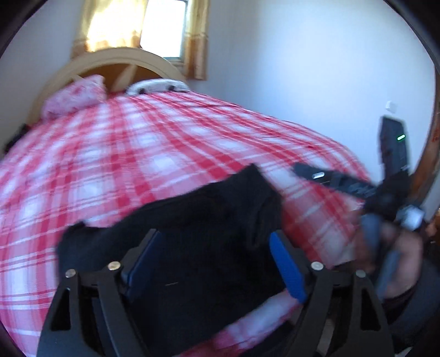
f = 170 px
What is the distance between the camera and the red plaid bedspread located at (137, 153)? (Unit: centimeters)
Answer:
Approximately 37.6 centimeters.
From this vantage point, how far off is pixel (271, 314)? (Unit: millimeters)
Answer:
Approximately 148 millimeters.
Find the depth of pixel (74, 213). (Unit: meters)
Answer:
Approximately 0.213 meters.
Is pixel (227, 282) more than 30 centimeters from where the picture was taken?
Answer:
No.
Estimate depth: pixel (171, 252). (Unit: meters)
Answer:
Approximately 0.172 meters.
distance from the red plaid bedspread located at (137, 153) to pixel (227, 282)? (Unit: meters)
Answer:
Approximately 0.348 meters.
